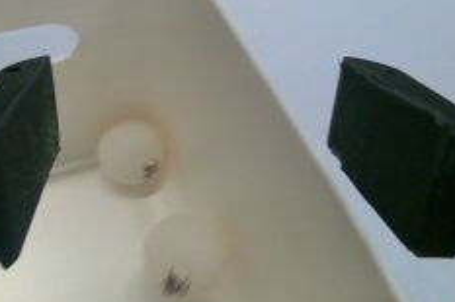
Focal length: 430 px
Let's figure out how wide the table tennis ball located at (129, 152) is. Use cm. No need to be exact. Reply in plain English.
Roughly 4 cm.
